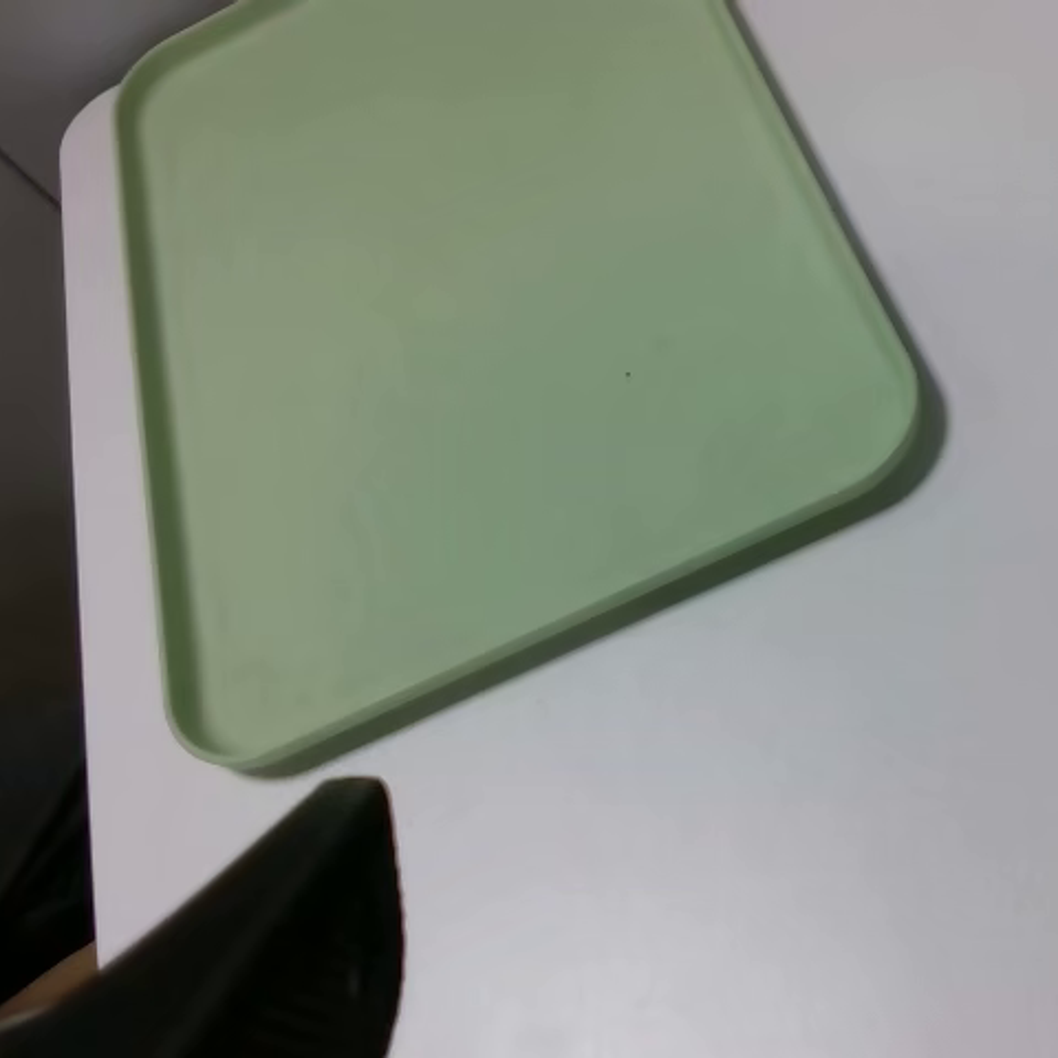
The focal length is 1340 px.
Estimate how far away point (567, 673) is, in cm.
41.6
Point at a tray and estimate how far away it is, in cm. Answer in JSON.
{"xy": [512, 329], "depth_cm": 48.3}
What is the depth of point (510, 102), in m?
0.537
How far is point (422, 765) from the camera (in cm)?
41.7
